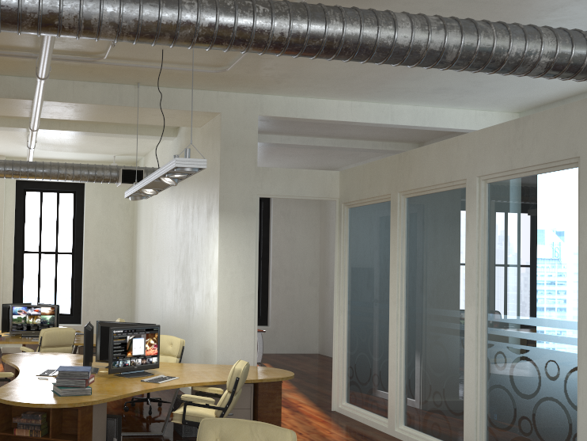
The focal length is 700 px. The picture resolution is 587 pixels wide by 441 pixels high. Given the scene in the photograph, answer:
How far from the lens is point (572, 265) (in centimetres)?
654

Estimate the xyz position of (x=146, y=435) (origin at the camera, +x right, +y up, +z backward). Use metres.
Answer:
(-1.68, -2.50, -7.91)

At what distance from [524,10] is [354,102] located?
141 inches

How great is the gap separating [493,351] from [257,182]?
3.97m

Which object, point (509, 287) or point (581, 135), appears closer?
point (581, 135)

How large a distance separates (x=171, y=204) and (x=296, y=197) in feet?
10.4

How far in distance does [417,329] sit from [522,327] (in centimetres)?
171

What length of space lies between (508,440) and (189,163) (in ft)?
13.1

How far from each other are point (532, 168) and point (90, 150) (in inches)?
385

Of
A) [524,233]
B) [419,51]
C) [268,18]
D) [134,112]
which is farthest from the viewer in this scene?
[134,112]

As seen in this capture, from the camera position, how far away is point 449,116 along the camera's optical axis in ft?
36.7

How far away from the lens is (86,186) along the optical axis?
1572 centimetres

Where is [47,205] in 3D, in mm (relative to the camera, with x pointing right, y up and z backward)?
(-8227, 545, -22722)

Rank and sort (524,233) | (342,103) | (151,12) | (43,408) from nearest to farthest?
(151,12) < (43,408) < (524,233) < (342,103)

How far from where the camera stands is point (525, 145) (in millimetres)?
7022

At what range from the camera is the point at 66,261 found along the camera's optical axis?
23036 millimetres

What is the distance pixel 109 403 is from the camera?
9.71 meters

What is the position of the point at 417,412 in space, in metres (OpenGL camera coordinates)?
(1.39, -2.22, -8.50)

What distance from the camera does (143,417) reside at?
29.2 ft

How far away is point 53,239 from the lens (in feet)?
74.7

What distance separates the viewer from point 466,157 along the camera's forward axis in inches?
307

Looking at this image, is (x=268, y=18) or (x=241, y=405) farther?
(x=241, y=405)

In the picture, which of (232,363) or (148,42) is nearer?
(148,42)
